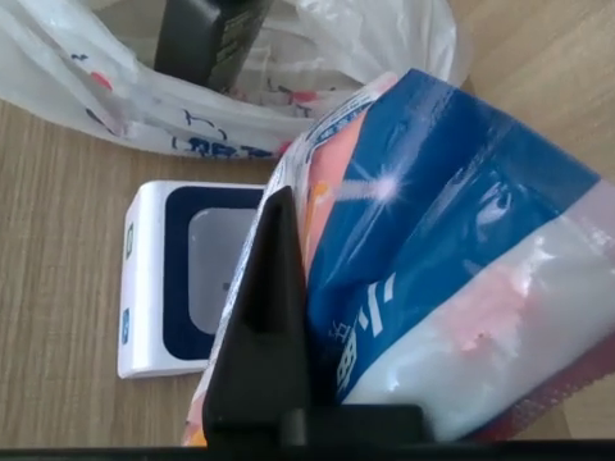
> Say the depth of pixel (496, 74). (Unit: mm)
Pixel (496, 74) lies at roughly 392 mm from the camera.
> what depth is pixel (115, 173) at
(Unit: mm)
The depth of pixel (115, 173) is 256 mm.
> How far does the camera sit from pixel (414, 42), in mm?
The scene depth at pixel (414, 42) is 305 mm.
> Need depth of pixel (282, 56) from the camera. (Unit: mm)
The range from the camera to pixel (282, 56) is 333 mm.
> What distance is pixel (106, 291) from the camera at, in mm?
The camera is separated from pixel (106, 291) by 235 mm.
